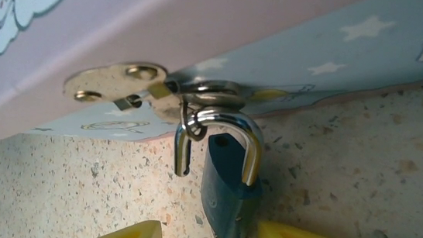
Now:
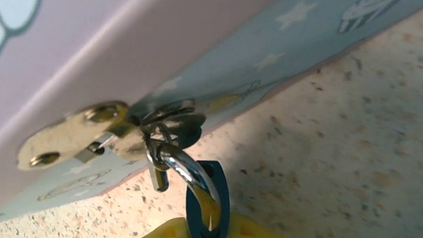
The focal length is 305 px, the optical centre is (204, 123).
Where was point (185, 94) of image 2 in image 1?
moved
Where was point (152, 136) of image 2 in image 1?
moved
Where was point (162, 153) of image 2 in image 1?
moved
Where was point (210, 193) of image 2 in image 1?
moved
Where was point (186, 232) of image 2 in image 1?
on the gripper
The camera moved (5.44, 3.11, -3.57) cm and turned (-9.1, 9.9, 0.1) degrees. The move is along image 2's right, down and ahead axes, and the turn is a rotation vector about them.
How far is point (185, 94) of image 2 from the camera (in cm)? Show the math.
Same point in image 1: it moved, so can't triangulate
Depth by eye ≈ 5.9 cm
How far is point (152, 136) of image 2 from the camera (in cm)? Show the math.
Same point in image 1: it moved, so can't triangulate
Depth by eye ≈ 7.0 cm
